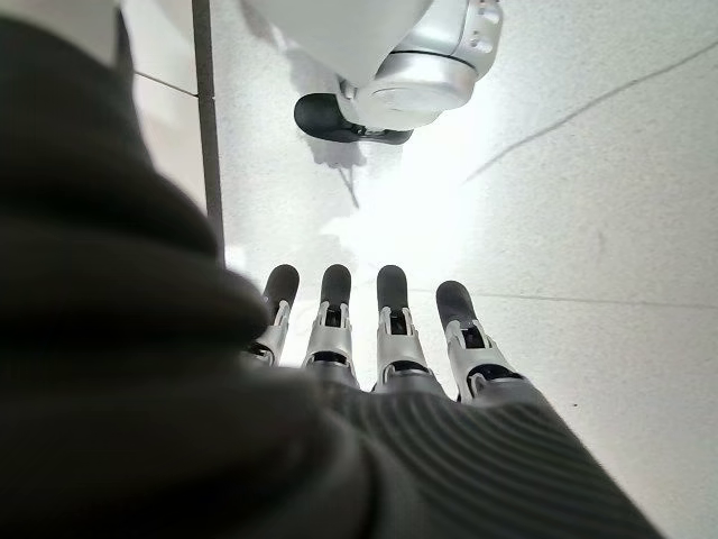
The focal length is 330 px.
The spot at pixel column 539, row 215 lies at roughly 50.5 cm from the camera.
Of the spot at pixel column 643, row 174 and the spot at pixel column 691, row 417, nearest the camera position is the spot at pixel column 643, row 174.
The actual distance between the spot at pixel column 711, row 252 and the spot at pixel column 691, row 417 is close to 28.2 cm.
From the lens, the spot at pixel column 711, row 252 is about 46.3 cm away.
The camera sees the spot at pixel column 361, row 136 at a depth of 51.0 cm.
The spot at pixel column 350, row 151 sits 53.8 cm from the camera.
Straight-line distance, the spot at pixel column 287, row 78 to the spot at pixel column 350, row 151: 15.2 cm.
